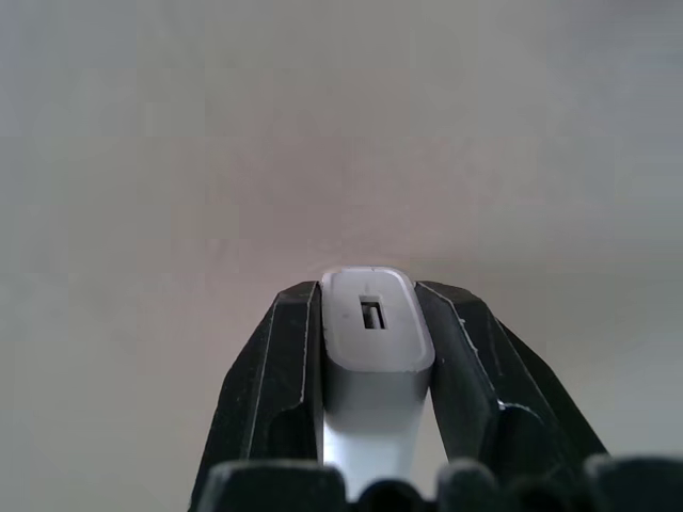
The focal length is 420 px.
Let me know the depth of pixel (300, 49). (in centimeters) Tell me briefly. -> The distance between the lens and pixel (300, 49) is 10.2 cm.
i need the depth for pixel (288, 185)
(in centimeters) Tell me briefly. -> Pixel (288, 185) is at a depth of 11.7 cm.
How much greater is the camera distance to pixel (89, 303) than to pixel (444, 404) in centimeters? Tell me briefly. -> Taking pixel (444, 404) as the reference, pixel (89, 303) is farther away by 4.6 cm.
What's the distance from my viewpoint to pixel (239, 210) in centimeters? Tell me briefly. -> Measured from the camera, pixel (239, 210) is 11.7 cm away.
